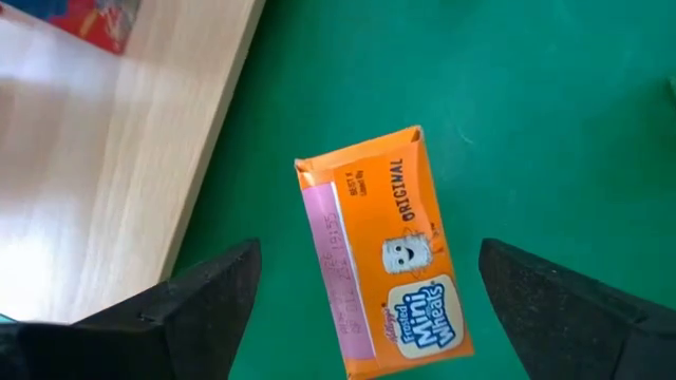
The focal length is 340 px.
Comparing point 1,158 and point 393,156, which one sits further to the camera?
point 1,158

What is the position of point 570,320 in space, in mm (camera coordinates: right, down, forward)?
(48, 26, 70)

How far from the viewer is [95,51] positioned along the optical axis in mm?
192

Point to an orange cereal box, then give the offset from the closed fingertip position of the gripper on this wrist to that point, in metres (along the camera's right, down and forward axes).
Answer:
[385,254], offset (0.003, 0.000, -0.005)

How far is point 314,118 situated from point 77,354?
0.196m

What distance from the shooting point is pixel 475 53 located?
21.3cm

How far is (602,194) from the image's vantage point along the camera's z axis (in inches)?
8.29

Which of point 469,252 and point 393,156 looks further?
point 469,252

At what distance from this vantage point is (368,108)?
0.221 meters

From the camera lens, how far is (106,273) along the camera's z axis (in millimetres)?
200

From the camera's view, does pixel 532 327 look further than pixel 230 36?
No

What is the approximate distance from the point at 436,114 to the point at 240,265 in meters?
0.170

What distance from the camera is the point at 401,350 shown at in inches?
4.25

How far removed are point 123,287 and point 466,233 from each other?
8.36 inches

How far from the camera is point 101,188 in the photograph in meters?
0.197

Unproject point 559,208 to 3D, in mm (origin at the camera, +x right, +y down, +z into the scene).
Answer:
(138, 10, 214)

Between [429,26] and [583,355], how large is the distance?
201 mm

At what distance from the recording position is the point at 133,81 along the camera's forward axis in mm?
191
